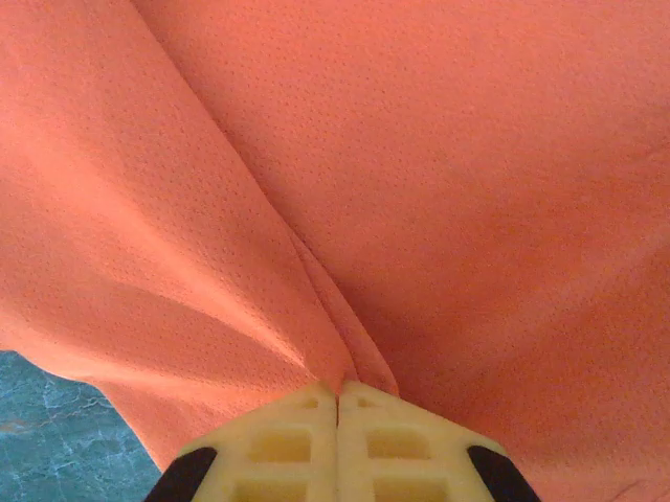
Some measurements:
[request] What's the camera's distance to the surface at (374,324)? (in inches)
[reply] 4.5 in.
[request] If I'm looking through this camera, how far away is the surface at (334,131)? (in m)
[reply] 0.105 m.
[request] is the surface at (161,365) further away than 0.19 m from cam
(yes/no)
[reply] No.
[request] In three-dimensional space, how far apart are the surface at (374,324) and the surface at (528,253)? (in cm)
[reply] 4.5 cm.
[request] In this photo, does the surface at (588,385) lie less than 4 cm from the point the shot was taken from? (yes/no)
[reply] No.
